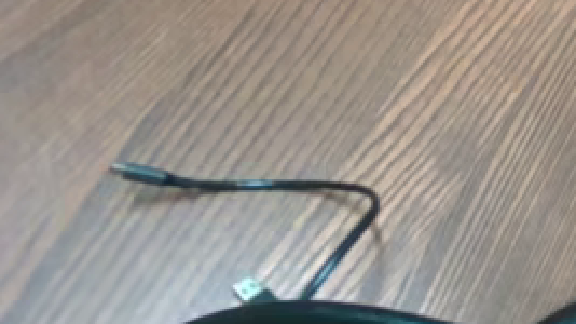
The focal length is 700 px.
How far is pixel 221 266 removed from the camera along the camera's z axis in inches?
16.23

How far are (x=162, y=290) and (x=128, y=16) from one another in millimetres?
202

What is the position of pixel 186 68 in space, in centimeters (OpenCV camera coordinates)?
(-6.2, -6.0, 48.8)

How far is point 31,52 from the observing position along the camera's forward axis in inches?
19.68

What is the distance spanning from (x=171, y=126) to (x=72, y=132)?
0.06m

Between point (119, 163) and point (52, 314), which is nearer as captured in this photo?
point (52, 314)

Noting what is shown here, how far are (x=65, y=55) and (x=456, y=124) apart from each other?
25.6 cm

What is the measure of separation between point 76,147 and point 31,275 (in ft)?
0.27

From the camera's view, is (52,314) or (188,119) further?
(188,119)

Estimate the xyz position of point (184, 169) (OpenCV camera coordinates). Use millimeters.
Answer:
(-59, 5, 448)

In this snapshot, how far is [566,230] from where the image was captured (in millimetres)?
408

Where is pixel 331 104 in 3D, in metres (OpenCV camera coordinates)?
(0.030, -0.037, 0.466)

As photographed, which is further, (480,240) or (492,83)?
(492,83)

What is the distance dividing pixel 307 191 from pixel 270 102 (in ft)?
0.23

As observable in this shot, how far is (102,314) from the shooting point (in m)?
0.40

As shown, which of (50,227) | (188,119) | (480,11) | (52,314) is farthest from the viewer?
(480,11)

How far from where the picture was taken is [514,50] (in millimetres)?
483

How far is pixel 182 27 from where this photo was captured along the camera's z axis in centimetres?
50.6

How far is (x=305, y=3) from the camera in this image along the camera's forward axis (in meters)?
0.51

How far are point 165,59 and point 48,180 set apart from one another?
107mm

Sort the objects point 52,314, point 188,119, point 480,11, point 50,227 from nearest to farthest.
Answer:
point 52,314 → point 50,227 → point 188,119 → point 480,11

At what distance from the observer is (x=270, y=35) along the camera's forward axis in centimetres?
49.9

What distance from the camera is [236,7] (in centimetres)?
51.3
